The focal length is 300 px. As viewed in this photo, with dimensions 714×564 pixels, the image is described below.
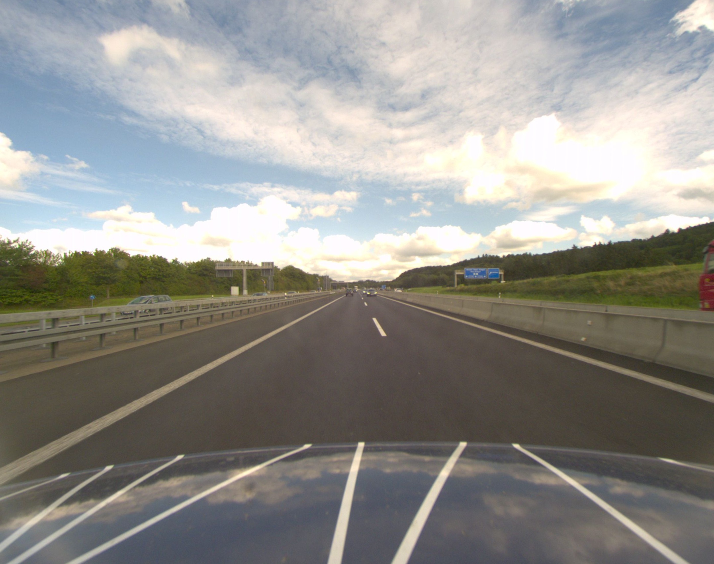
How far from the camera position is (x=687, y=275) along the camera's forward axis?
80.3 ft

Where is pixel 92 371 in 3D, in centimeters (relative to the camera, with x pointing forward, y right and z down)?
(668, -582, 199)

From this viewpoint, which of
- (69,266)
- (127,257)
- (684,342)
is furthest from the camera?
(127,257)

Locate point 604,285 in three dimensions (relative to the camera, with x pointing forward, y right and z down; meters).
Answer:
(30.94, 25.77, 0.42)

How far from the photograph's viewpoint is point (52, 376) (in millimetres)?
6416

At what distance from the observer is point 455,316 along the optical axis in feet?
51.2

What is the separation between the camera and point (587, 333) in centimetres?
709

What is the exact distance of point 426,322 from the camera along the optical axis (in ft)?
44.2

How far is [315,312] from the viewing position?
71.2ft

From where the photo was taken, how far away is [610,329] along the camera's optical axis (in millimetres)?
6453

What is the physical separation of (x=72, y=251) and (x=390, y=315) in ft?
232

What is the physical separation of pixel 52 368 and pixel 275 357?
521cm

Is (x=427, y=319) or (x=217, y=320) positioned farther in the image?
(x=217, y=320)

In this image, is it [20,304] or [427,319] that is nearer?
[427,319]

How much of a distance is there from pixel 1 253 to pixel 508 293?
3309 inches

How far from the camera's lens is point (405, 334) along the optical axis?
1040 cm

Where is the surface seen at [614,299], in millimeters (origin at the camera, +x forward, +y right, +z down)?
(27550, 24004, 1647)

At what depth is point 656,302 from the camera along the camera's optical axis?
23675mm

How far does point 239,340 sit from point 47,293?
65617 mm

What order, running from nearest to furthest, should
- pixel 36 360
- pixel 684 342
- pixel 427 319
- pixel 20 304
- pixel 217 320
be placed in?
pixel 684 342 < pixel 36 360 < pixel 427 319 < pixel 217 320 < pixel 20 304

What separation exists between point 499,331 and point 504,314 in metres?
1.15

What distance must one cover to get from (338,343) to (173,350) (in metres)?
4.89

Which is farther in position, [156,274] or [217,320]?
[156,274]
